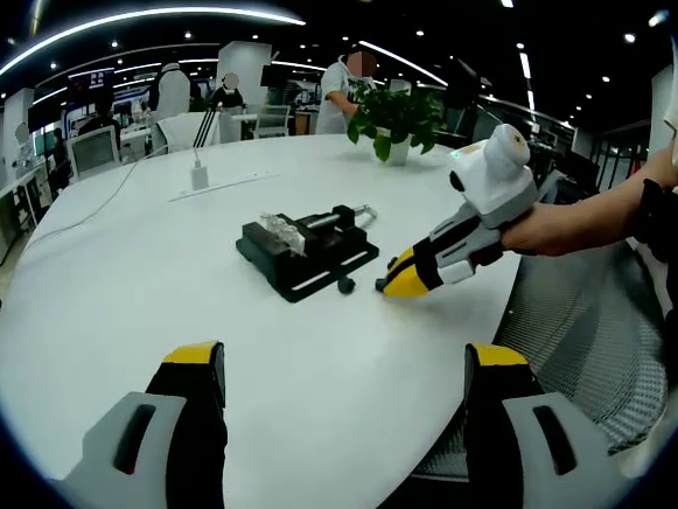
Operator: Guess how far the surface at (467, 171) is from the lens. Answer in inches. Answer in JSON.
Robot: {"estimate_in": 7.0}
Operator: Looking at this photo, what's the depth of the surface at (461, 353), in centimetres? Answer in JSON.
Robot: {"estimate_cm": 20.5}
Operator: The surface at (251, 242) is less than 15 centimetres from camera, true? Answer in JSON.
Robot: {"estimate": false}
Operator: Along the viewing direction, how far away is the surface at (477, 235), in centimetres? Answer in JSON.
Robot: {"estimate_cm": 19.6}
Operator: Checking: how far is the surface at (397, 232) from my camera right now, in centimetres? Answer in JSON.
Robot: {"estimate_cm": 39.2}
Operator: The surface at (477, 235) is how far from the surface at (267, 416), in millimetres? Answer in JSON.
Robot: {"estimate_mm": 226}
